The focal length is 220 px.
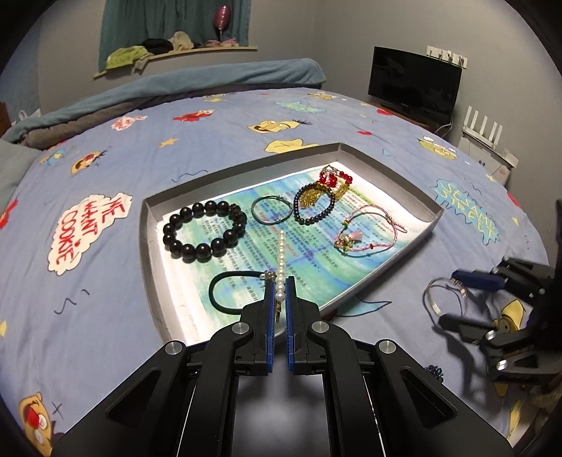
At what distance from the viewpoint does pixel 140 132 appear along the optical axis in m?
0.469

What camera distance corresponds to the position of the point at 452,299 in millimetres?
155

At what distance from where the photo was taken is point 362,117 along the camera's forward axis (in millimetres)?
595

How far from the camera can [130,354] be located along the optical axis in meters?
0.118

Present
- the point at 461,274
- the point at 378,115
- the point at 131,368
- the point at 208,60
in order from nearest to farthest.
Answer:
the point at 131,368
the point at 461,274
the point at 378,115
the point at 208,60

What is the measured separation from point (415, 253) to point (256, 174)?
8.33 inches

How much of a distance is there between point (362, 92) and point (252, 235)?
1903mm

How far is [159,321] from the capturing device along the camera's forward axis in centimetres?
11.5

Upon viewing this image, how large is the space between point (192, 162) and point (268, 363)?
33.8cm

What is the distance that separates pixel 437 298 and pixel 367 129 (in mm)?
480

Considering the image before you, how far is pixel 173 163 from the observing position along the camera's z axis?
0.325m

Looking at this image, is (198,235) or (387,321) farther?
(198,235)

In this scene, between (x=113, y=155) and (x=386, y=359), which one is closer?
(x=386, y=359)

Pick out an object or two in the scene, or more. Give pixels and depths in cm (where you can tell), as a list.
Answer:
- grey tray (149, 225): 19.7 cm
- black bead bracelet (204, 232)
- black hair tie (232, 290)
- pearl strand (281, 262)

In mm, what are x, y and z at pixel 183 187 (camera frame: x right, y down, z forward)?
(-111, -51, 224)

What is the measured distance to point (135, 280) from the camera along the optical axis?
0.167 meters

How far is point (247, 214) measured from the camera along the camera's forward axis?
236 millimetres

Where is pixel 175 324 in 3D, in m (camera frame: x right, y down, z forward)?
(-0.077, 0.068, 0.135)
